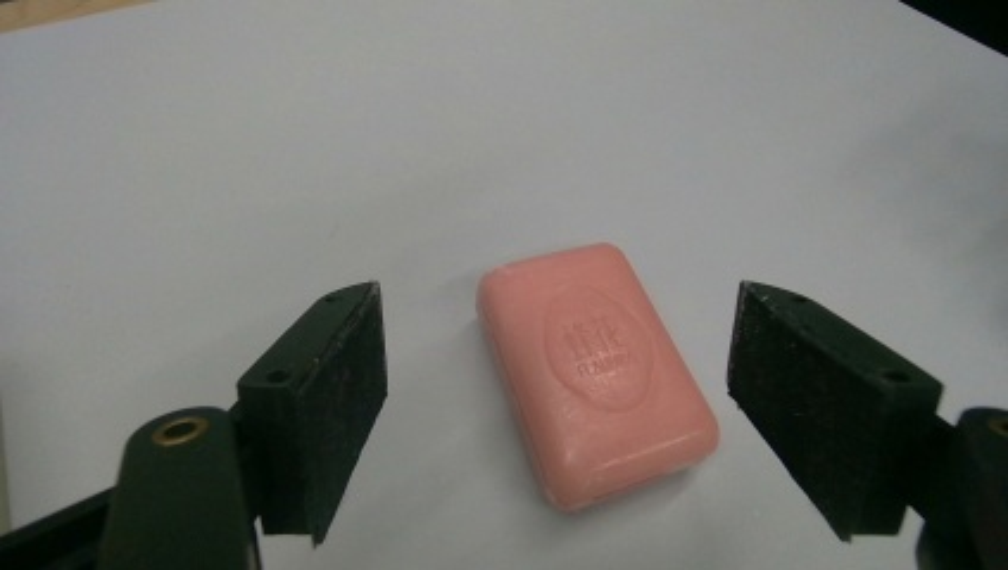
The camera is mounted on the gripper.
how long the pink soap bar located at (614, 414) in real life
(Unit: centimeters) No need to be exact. about 8 centimeters
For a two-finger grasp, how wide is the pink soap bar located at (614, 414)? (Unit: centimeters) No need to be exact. about 5 centimeters
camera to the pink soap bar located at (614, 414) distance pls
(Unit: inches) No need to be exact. about 6 inches
